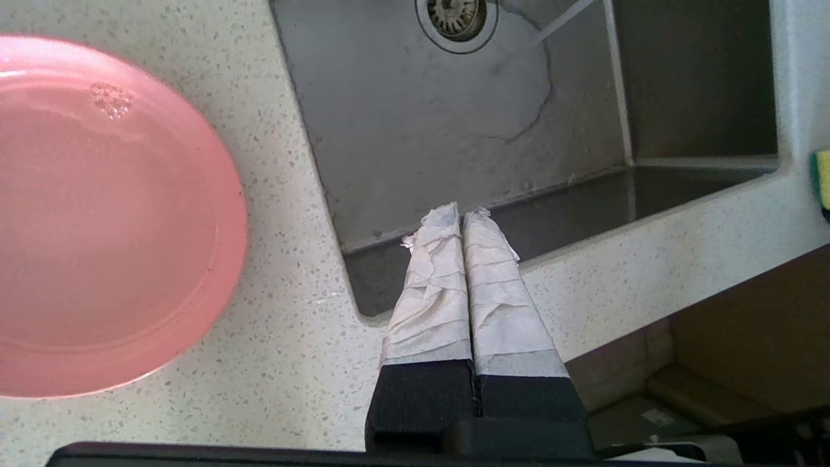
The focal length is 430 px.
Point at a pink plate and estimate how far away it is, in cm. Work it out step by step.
Position in the image: (98, 214)
Edges: (123, 61), (123, 384)
Span in pixels = 384 - 61 = 323 px
Actual span: about 18.4 cm
Depth = focal length * actual span / span in pixels = 430 * 18.4 / 323 = 24.5 cm
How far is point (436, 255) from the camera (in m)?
0.098
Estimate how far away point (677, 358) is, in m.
1.414
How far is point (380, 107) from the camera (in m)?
0.533
